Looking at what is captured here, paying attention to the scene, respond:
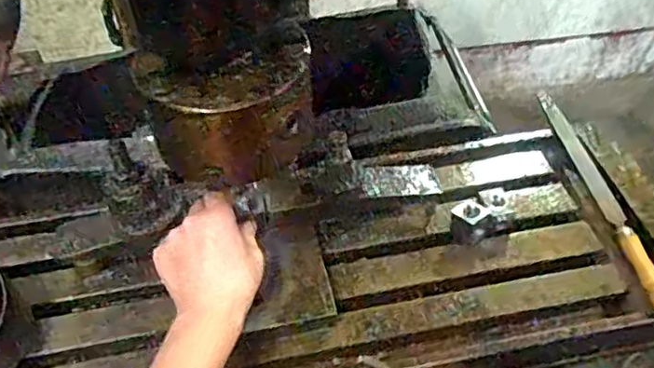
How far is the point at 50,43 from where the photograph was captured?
5.678ft

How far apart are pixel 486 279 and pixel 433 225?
71mm

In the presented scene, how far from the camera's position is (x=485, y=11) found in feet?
6.150

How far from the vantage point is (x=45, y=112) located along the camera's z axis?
2.303 ft

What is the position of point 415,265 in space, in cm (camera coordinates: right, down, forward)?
(8.1, 7.4, 56.3)

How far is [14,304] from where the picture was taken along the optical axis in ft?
1.710

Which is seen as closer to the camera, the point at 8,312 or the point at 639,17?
the point at 8,312

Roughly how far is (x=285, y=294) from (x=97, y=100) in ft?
1.255

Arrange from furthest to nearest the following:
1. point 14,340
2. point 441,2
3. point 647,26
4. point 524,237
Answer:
point 647,26, point 441,2, point 524,237, point 14,340

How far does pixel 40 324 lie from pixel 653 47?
2118mm

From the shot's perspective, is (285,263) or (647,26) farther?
(647,26)

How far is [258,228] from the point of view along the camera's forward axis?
54.2 cm

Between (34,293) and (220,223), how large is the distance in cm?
19.7

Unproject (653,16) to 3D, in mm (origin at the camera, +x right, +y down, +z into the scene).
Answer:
(1040, -534, 1993)

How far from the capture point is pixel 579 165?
25.21 inches

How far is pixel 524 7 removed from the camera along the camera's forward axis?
1905 mm

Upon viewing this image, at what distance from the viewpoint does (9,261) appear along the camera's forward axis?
20.64 inches

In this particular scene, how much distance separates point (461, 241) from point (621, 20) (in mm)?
1725

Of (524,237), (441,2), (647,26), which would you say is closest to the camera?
(524,237)

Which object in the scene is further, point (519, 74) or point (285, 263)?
point (519, 74)

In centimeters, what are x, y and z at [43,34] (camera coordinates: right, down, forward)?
(-79.9, -41.9, 171.6)

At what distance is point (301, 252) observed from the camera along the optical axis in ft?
1.790

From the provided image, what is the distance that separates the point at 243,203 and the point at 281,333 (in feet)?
0.385
